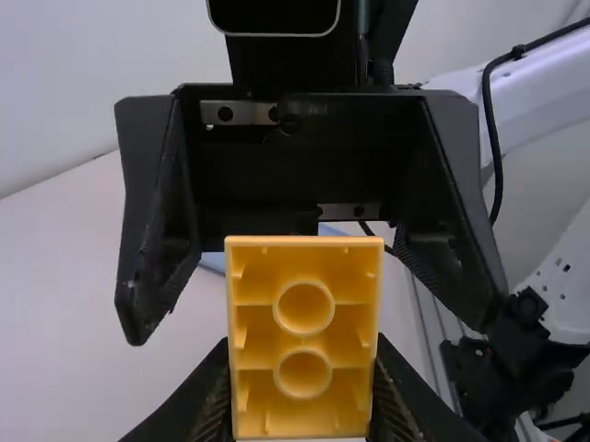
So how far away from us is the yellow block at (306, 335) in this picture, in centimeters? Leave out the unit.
8
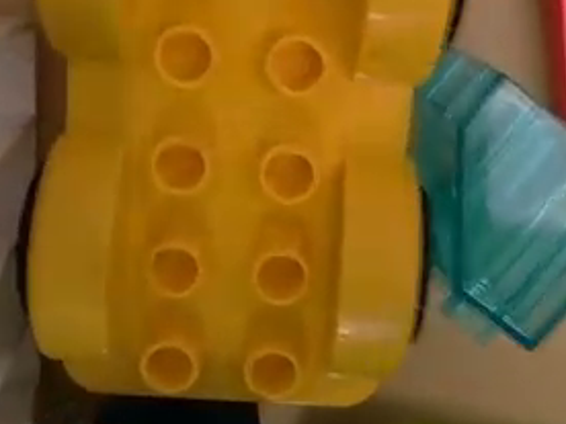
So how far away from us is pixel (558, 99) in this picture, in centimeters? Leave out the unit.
14
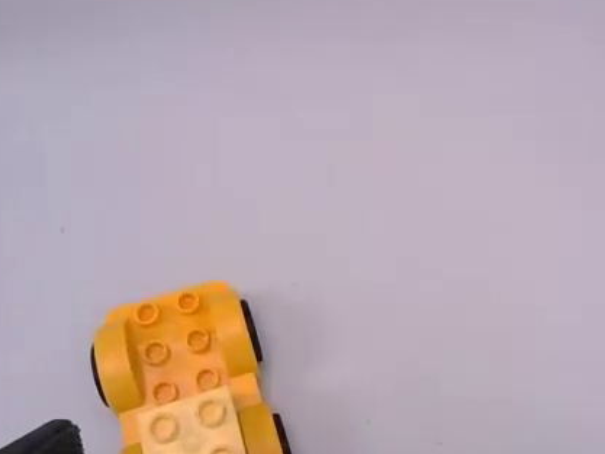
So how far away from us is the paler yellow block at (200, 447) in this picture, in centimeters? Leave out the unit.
19
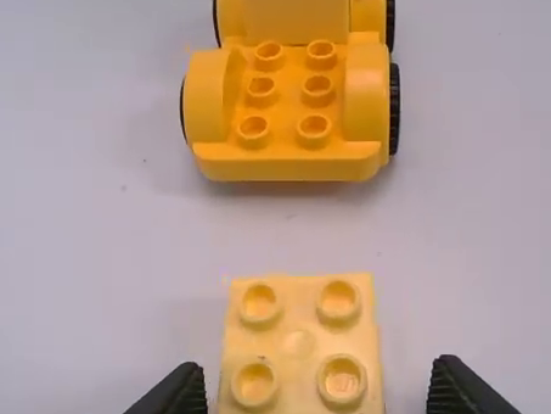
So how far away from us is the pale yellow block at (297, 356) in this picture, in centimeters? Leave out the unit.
9
